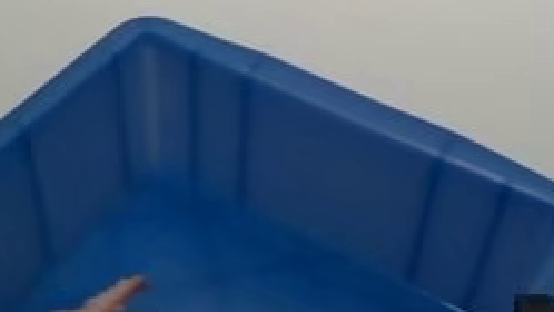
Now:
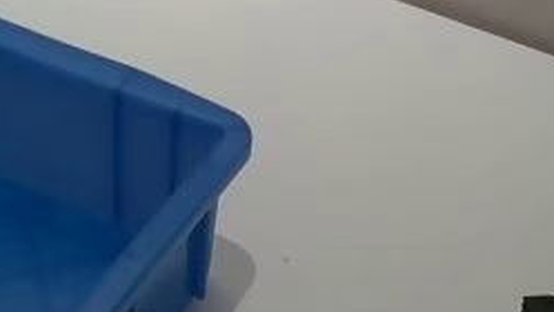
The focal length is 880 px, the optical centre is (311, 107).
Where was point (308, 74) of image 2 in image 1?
out of view
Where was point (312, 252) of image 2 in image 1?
out of view
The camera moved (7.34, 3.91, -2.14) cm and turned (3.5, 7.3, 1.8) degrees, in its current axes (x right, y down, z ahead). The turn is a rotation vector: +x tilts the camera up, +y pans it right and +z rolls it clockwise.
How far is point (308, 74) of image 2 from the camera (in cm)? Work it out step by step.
Same point in image 1: out of view, so can't triangulate
Estimated depth ≈ 44.8 cm
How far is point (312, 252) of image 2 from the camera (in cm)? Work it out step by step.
Same point in image 1: out of view, so can't triangulate
Estimated depth ≈ 35.4 cm
